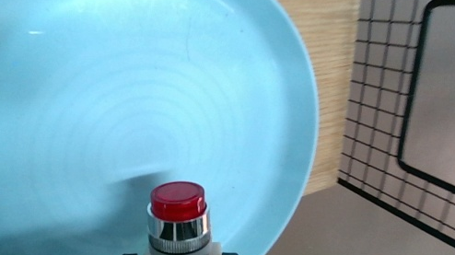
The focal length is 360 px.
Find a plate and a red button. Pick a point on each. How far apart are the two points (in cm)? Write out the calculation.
Plate: pixel (122, 66), depth ~ 15.6 cm
Red button: pixel (177, 200), depth ~ 14.3 cm
Offset across the image ~ 6.1 cm
Depth offset = 15.6 - 14.3 = 1.3 cm
Distance = sqrt(offset across the image**2 + depth offset**2) = sqrt(6.1**2 + 1.3**2) = 6.2 cm
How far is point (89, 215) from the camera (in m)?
0.170
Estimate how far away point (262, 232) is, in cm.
21.4
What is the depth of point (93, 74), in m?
0.151
